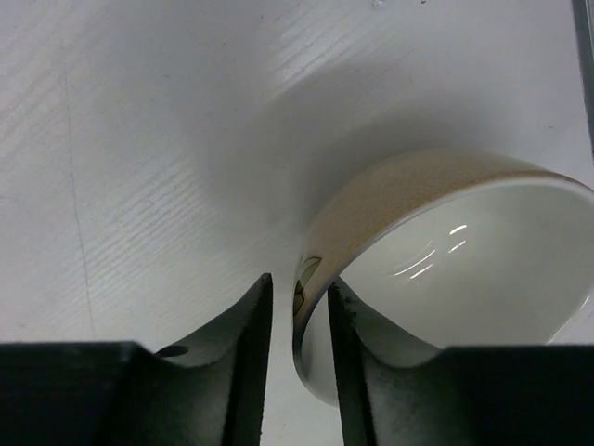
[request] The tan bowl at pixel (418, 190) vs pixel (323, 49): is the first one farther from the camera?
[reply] No.
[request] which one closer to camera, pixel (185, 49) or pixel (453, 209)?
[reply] Pixel (185, 49).
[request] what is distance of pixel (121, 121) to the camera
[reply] 12.5 cm.
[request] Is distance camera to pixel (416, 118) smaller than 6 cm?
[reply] No.
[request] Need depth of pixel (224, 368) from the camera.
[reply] 6.3 cm.
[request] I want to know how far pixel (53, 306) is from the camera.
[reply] 16.4 cm.
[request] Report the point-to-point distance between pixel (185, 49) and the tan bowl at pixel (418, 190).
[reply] 8.6 cm.
